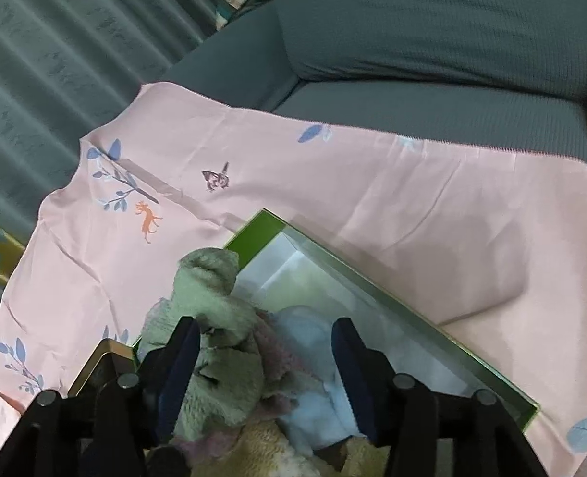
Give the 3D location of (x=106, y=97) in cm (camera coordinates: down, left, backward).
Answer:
(-51.1, 64.3, -80.2)

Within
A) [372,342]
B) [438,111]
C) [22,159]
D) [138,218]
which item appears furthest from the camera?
[22,159]

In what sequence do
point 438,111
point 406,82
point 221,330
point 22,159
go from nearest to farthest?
point 221,330
point 438,111
point 406,82
point 22,159

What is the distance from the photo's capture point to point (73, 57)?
663 mm

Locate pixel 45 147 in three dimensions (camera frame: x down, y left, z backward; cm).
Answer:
(-33.0, 84.1, -71.2)

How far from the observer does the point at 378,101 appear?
46.1 centimetres

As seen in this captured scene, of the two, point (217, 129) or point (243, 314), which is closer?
point (243, 314)

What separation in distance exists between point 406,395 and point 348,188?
0.308 m

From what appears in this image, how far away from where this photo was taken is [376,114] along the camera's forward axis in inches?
17.47

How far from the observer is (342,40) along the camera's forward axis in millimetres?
460

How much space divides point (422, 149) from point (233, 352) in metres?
0.324

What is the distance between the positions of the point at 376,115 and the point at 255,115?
0.717 feet

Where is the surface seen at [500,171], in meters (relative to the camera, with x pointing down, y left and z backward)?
(-0.073, -0.223, -0.254)

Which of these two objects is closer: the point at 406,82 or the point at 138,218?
the point at 406,82

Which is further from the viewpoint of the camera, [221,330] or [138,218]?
[138,218]

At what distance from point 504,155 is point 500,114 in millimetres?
111

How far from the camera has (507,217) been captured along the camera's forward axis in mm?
225

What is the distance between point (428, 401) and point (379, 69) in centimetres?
53.8

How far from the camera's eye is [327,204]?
0.359m

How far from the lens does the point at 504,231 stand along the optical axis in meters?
0.221

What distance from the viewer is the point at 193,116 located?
53.8cm

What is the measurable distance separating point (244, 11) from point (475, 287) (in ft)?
2.999

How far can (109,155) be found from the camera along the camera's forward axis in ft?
1.685
